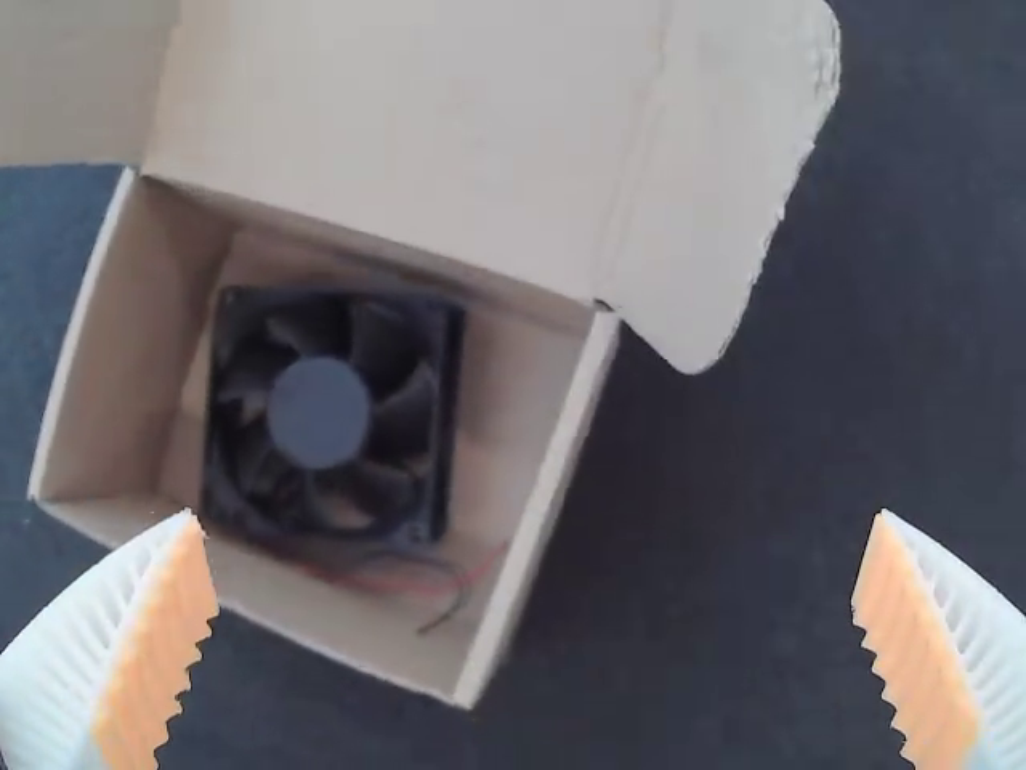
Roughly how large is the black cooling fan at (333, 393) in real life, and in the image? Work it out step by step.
Real span: about 9.3 cm
Endpoints: (325, 535), (340, 292)
Span in the image = sqrt((340 - 325)^2 + (535 - 292)^2) = 243 px
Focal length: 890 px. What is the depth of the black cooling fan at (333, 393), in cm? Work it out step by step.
Depth = focal length * real span / span in the image = 890 * 9.3 / 243 = 34.1 cm
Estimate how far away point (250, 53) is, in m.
0.245
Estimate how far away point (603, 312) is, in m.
0.247
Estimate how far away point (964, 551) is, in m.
0.318
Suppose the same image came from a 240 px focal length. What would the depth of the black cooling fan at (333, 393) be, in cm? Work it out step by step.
Depth = focal length * real span / span in the image = 240 * 9.3 / 243 = 9.2 cm
